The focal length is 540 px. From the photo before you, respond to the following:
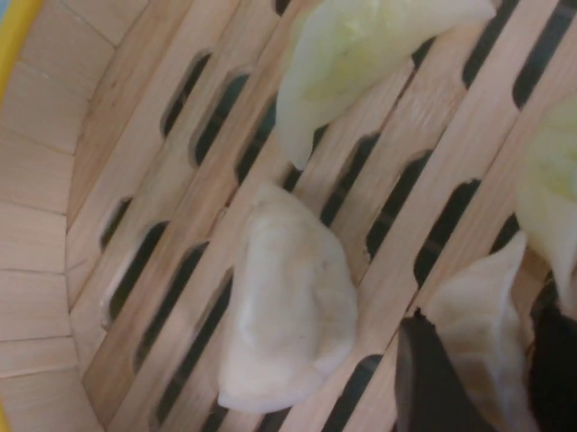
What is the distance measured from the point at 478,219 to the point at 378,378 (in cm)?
4.8

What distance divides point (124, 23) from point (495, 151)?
0.115 meters

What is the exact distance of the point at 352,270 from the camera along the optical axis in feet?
0.475

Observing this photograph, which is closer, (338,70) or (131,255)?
(338,70)

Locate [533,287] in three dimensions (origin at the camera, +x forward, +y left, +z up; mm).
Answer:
(135, -59, -17)

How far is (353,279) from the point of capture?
144mm

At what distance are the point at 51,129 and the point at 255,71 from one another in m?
0.063

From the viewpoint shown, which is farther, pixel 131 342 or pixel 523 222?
pixel 131 342

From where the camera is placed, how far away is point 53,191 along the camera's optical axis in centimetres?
16.2

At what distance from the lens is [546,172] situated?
0.429 feet

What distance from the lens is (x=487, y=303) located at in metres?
0.126

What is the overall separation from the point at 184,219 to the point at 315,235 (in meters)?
0.046

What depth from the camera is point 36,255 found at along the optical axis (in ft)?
0.508

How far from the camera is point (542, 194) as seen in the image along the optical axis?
13.1 centimetres

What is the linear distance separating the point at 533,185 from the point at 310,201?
0.055 m

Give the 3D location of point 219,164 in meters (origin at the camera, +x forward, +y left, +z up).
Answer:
(0.161, 0.020, 0.015)

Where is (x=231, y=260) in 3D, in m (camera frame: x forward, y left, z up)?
(0.155, 0.016, -0.013)

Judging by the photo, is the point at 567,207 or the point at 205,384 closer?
the point at 567,207

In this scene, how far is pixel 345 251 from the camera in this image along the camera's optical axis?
14.6cm

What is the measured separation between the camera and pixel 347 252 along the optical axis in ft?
0.478
